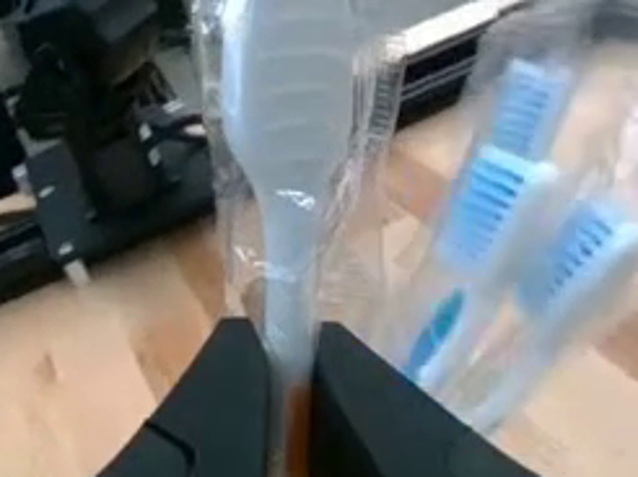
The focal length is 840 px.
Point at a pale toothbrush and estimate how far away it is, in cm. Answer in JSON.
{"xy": [291, 27], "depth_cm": 9.8}
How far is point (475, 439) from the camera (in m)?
0.073
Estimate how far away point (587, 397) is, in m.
0.324
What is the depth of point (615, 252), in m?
0.154
